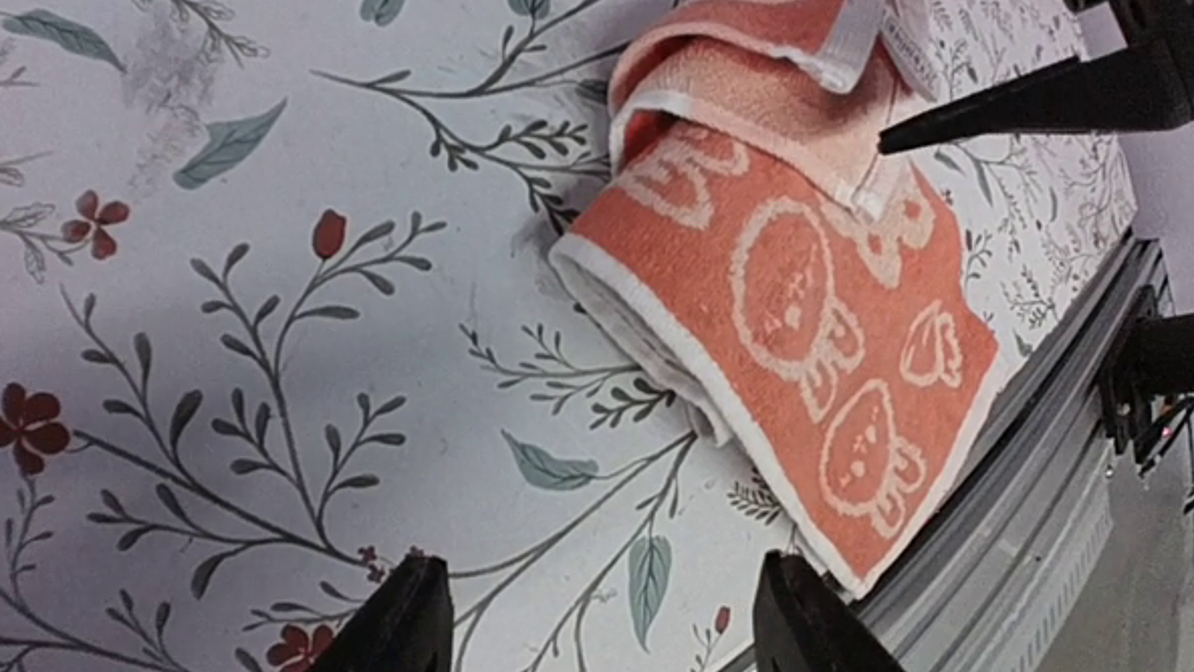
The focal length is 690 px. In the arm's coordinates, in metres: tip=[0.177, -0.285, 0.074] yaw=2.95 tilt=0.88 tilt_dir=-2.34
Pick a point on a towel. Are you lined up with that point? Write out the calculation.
Towel: at (813, 331)
Where the gripper would land if lowered vertically: (445, 523)
Error right in the picture: about 0.097 m
Error up in the picture: about 0.049 m
Picture right, in the arm's axes = (cos(yaw), sin(yaw)) = (cos(2.95), sin(2.95)) = (-0.982, 0.190)
Picture up, in the arm's axes = (-sin(yaw), cos(yaw)) = (-0.190, -0.982)
Move = error right * picture right + error up * picture up = 0.097 * (-0.982, 0.190) + 0.049 * (-0.190, -0.982) = (-0.105, -0.030) m
Goal = tip + move = (0.177, -0.285) + (-0.105, -0.030) = (0.072, -0.315) m
Length of the move = sqrt((-0.105)^2 + (-0.030)^2) = 0.109 m
Lined up (within 0.02 m)? 0.109 >= 0.02, so no
